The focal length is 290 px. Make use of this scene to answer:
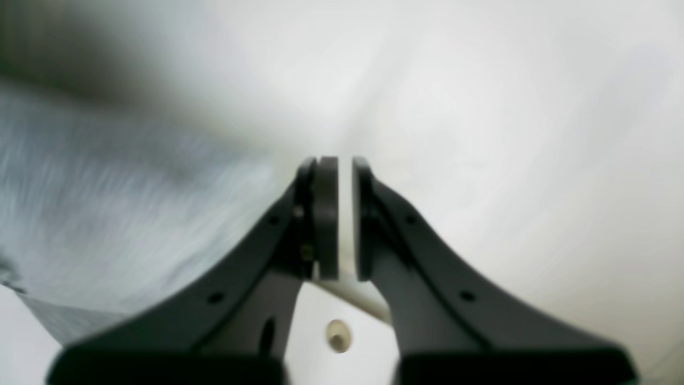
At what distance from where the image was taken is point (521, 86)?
0.456 m

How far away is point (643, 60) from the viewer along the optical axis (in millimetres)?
443

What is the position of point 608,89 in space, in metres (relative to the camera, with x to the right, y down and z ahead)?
(0.415, -0.162, 0.452)

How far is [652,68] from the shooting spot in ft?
1.448

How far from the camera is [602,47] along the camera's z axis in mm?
438

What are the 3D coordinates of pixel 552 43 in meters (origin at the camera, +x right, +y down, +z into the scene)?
(0.317, -0.226, 0.438)

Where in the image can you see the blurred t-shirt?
(106,203)

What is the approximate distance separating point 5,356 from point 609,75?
3.122 feet

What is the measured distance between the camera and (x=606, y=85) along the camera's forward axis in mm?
449

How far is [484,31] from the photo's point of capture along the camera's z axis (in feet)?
1.378

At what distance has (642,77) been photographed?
442 mm

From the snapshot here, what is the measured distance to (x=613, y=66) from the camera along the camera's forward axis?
43.9cm
